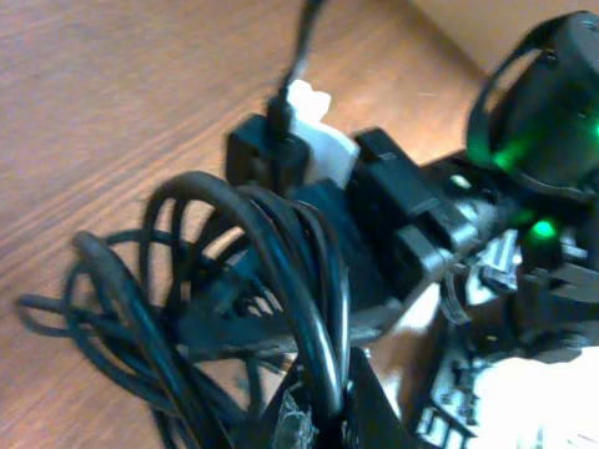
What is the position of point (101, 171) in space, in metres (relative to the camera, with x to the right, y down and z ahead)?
(-0.166, -0.045, 0.360)

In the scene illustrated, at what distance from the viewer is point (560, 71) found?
147 millimetres

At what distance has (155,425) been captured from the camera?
0.963 feet

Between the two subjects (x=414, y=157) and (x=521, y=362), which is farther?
(x=414, y=157)

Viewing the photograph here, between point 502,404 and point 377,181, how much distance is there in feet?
1.21

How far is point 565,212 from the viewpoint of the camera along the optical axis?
20.0cm

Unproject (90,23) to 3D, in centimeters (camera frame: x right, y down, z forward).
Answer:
(-20.7, -20.2, 42.5)

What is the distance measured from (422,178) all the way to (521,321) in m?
0.25

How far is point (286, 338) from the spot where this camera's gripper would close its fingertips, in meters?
0.05

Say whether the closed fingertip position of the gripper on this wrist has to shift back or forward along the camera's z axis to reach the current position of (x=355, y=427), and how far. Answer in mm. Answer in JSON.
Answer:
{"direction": "back", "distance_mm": 34}

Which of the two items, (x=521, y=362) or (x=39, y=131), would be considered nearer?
(x=39, y=131)

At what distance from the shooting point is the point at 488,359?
39.3 cm

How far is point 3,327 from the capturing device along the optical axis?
28.5 cm

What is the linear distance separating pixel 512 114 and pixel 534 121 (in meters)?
0.01

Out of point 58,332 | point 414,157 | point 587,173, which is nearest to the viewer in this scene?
point 587,173

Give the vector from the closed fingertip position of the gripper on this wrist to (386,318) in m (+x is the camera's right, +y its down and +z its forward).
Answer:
(0.026, 0.004, 0.065)

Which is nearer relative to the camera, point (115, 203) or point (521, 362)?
point (115, 203)

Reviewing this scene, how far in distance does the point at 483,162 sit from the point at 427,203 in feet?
0.21

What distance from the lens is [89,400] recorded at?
0.29m

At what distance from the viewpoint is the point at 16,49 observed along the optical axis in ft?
1.24

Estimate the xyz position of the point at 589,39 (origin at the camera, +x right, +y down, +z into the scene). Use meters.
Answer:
(0.114, -0.073, 0.147)

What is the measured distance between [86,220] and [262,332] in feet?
0.82

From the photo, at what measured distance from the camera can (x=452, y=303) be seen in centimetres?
41.4

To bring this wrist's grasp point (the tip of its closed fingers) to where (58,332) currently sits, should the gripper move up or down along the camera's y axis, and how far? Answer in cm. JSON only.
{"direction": "down", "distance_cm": 4.1}

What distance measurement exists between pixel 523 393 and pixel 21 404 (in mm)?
461

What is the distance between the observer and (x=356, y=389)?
0.07 metres

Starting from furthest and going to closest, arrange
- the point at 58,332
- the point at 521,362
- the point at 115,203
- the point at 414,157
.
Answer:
the point at 414,157, the point at 521,362, the point at 115,203, the point at 58,332
